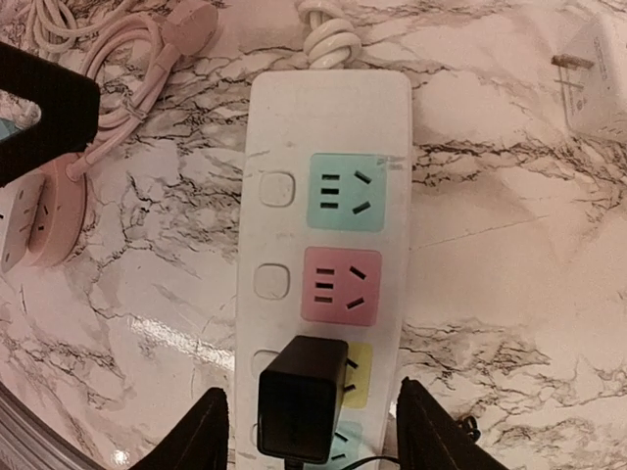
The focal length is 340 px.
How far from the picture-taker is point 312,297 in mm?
149

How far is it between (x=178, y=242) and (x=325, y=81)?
124 millimetres

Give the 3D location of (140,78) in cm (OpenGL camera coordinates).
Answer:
(-11.7, 10.9, -20.3)

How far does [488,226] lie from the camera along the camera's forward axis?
16.3 cm

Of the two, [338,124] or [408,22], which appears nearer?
[338,124]

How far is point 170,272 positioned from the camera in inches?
7.68

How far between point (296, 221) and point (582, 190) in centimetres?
16.8

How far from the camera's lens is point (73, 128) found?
6.6 cm

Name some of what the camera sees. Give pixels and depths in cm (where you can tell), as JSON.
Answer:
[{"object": "white strip", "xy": [328, 112], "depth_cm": 14.8}, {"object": "thin black cable", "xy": [475, 433]}, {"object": "plug", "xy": [302, 397], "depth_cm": 10.0}, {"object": "pink socket", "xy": [340, 286], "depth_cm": 14.7}]

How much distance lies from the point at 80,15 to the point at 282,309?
319 millimetres

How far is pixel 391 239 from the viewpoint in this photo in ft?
0.468

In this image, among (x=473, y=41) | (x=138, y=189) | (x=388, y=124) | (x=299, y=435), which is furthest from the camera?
(x=138, y=189)

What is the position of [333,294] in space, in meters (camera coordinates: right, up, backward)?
(0.012, -0.027, -0.147)

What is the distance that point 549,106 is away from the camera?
15.6 cm

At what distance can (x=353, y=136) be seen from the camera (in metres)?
0.146

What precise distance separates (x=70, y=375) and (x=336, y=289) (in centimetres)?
23.6

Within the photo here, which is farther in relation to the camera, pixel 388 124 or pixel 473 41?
pixel 473 41

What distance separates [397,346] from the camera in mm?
143
